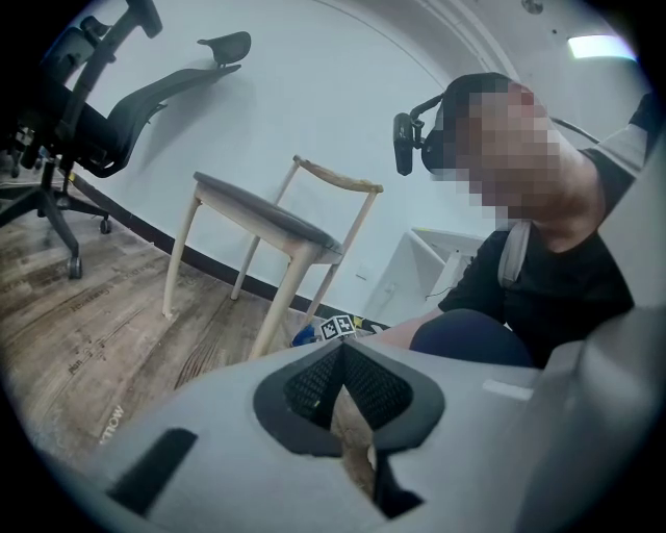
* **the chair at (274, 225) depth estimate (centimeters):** 22.6
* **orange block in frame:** no
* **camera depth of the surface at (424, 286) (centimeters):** 115.1
